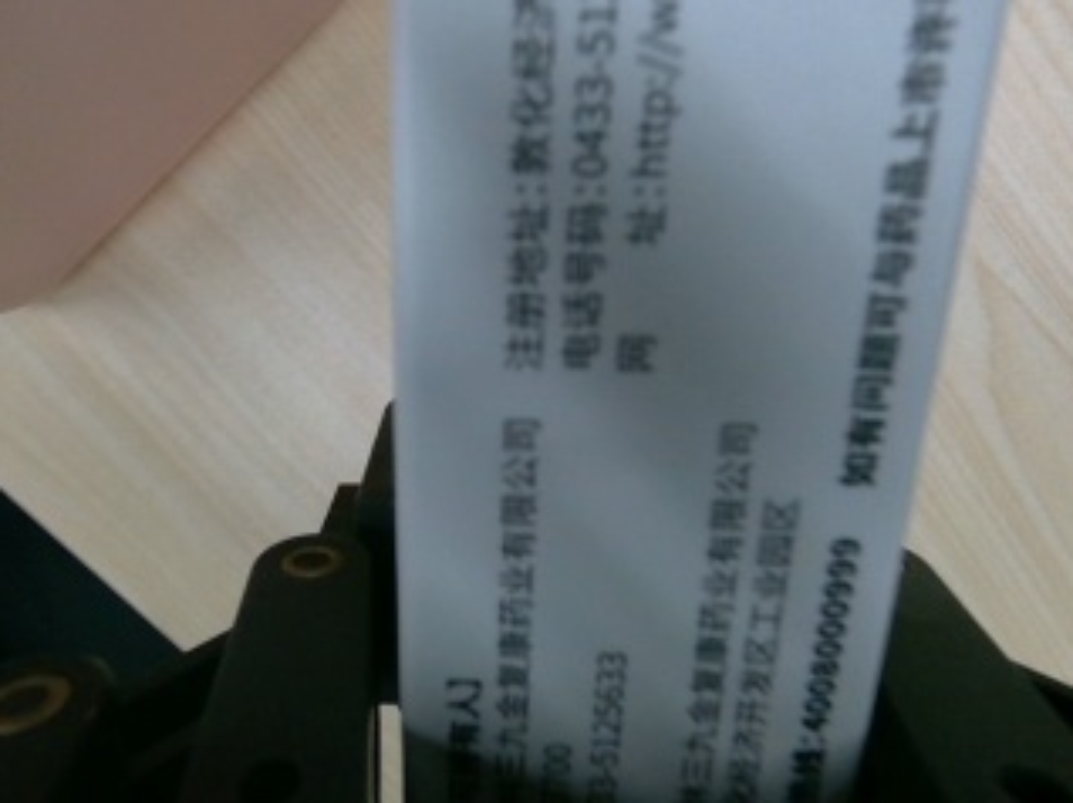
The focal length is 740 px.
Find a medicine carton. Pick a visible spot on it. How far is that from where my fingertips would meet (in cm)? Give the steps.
Where the fingertips would meet: at (539, 439), depth ≈ 11.2 cm
Medicine carton: at (679, 332), depth ≈ 5.2 cm
Ahead = object depth - fingertip depth = 5.2 - 11.2 = -6.0 cm
Right of the fingertips ≈ 0.5 cm
Down from the fingertips ≈ -1.1 cm
Distance = √(ahead² + right² + down²) = √((-6.0)² + 0.5² + (-1.1)²) = 6.1 cm
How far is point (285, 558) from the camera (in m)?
0.081
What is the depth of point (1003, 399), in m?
0.211
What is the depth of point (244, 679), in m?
0.063
